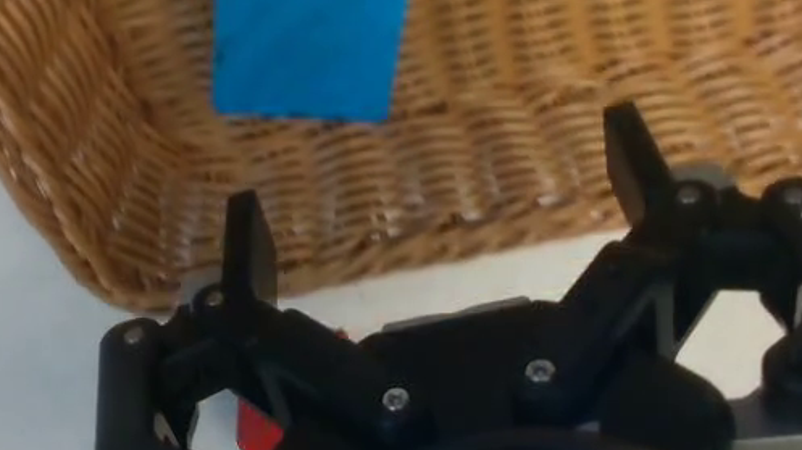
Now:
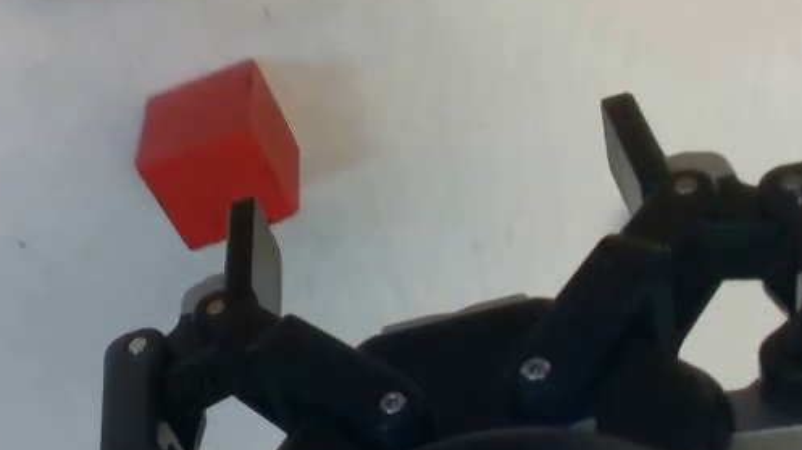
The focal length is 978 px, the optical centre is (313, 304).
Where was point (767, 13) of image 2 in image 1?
out of view
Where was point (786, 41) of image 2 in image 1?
out of view
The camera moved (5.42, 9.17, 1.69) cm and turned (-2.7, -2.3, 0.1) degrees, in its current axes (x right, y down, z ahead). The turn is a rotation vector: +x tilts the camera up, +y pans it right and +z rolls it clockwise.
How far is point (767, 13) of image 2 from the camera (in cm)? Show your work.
Match in image 1: out of view, so can't triangulate
Depth: about 38.8 cm
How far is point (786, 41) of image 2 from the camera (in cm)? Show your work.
Match in image 1: out of view, so can't triangulate
Depth: about 39.6 cm
